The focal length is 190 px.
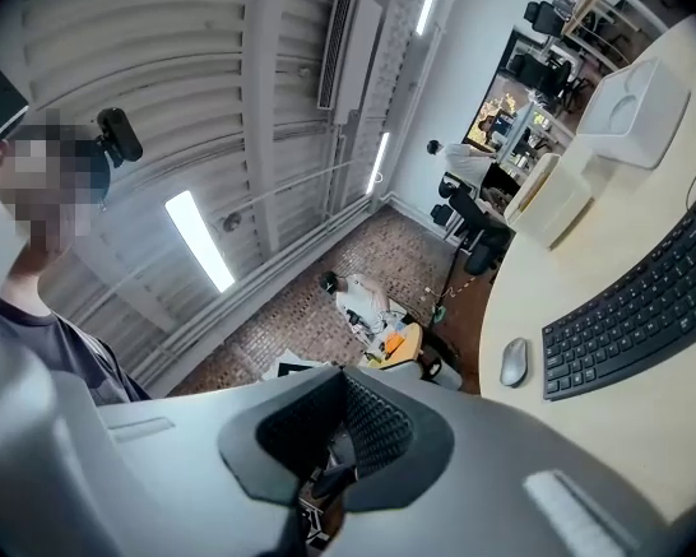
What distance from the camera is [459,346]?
192.0 cm

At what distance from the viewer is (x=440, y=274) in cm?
385.6

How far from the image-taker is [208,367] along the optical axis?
204.8 cm

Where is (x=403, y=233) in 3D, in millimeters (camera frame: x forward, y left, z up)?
(4351, -1300, 1042)

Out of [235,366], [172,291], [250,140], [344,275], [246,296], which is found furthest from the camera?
[344,275]

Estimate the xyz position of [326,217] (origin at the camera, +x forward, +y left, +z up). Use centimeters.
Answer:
(345.0, 38.9, 113.4)

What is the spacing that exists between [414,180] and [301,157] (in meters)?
2.980

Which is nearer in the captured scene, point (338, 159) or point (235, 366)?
point (235, 366)

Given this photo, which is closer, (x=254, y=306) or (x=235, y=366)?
(x=235, y=366)

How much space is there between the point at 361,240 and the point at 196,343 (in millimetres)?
3359

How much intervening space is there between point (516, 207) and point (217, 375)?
301.8 cm

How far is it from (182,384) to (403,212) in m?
5.432

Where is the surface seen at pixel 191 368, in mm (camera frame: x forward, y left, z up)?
(1938, 1991, -1175)

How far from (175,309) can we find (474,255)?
3.442 m

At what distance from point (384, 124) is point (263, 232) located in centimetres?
341.6

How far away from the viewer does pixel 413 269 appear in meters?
3.762

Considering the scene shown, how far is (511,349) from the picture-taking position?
305mm

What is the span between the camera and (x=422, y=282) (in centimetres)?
362.0

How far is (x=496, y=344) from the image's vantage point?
38.4 cm

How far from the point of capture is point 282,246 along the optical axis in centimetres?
318.2

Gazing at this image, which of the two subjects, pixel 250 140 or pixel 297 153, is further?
pixel 297 153

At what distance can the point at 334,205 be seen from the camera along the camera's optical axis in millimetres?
3457

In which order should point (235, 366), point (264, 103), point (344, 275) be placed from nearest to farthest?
point (264, 103) → point (235, 366) → point (344, 275)
